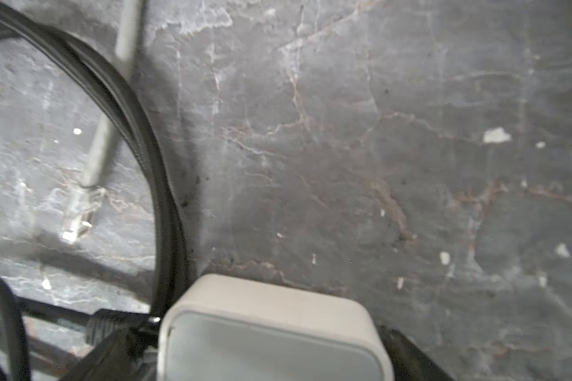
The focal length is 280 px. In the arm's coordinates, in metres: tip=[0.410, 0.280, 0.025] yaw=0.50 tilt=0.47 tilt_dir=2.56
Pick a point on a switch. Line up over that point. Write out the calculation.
Switch: at (272, 364)
Spot straight below the gripper: (255, 343)
Offset right in the image ≈ 0.008 m
Offset up in the image ≈ 0.002 m
Image right, in the arm's axes = (cos(yaw), sin(yaw)) = (cos(0.50), sin(0.50)) = (0.878, 0.479)
Image up, in the arm's axes = (-sin(yaw), cos(yaw)) = (-0.479, 0.878)
Move = offset right * image right + offset up * image up = 0.008 * (0.878, 0.479) + 0.002 * (-0.479, 0.878) = (0.006, 0.006) m
New position = tip + move = (0.410, 0.280) + (0.006, 0.006) = (0.416, 0.286) m
Distance to move = sqrt(0.006^2 + 0.006^2) = 0.008 m
Already lined up (within 0.02 m)? 0.008 < 0.02, so yes
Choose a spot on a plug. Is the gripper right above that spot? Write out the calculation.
Plug: at (80, 211)
Spot straight below the gripper: (255, 343)
Offset right in the image ≈ -0.081 m
Offset up in the image ≈ 0.039 m
Image right, in the arm's axes = (cos(yaw), sin(yaw)) = (cos(0.50), sin(0.50)) = (0.878, 0.479)
Image up, in the arm's axes = (-sin(yaw), cos(yaw)) = (-0.479, 0.878)
Move = offset right * image right + offset up * image up = -0.081 * (0.878, 0.479) + 0.039 * (-0.479, 0.878) = (-0.090, -0.005) m
New position = tip + move = (0.410, 0.280) + (-0.090, -0.005) = (0.320, 0.275) m
Distance to move = sqrt((-0.090)^2 + (-0.005)^2) = 0.090 m
Lined up (within 0.02 m)? 0.090 >= 0.02, so no
